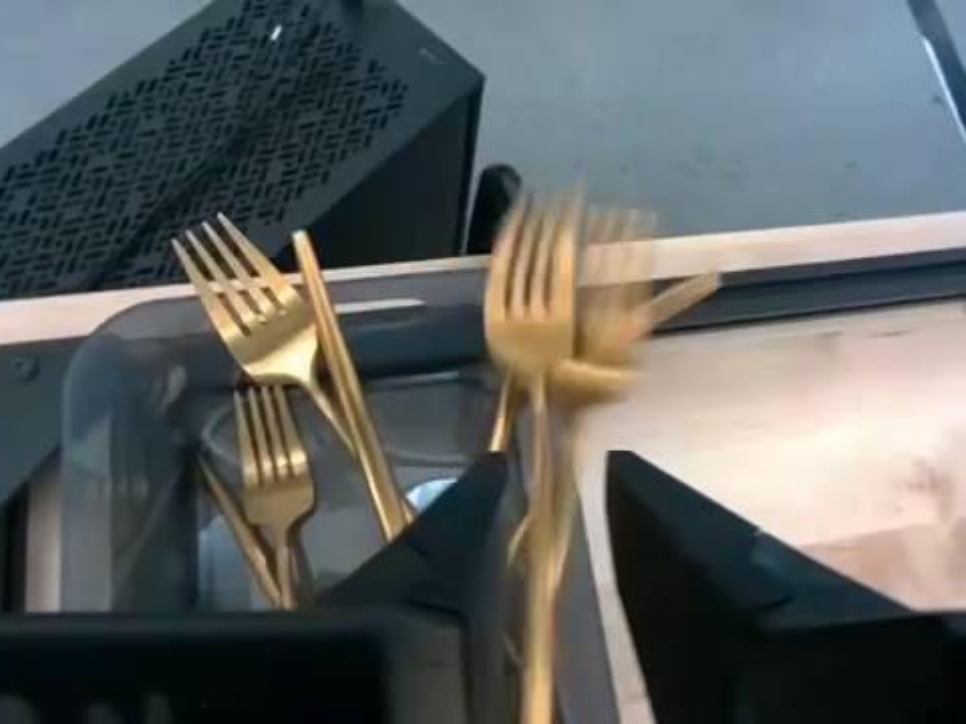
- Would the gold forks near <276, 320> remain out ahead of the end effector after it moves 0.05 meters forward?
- yes
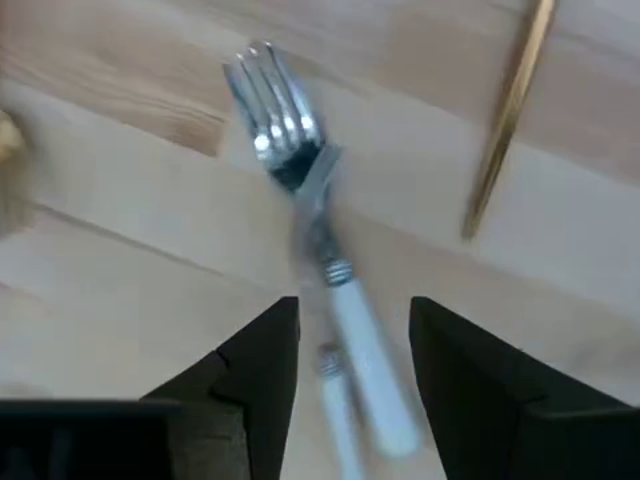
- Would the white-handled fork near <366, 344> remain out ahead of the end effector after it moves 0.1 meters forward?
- no
